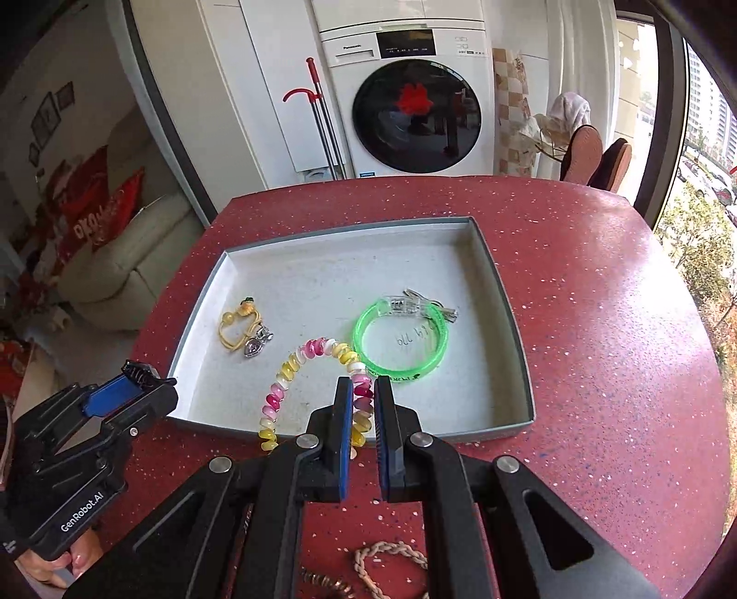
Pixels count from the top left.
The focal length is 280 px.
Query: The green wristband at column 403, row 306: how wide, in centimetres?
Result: 7.6 cm
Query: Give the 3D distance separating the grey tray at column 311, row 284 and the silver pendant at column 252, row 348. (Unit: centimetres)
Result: 9.1 cm
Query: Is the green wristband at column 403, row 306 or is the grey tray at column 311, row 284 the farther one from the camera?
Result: the grey tray
